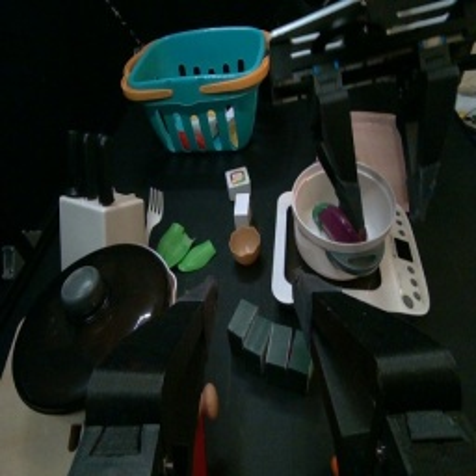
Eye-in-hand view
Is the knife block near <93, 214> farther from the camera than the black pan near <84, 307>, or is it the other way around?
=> The knife block.
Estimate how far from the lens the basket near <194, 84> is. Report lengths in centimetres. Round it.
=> 46 centimetres.
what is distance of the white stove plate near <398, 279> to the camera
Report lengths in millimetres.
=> 329 millimetres.
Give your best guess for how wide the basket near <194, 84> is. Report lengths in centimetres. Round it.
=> 23 centimetres.
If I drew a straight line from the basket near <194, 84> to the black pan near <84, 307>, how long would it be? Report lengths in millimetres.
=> 354 millimetres.
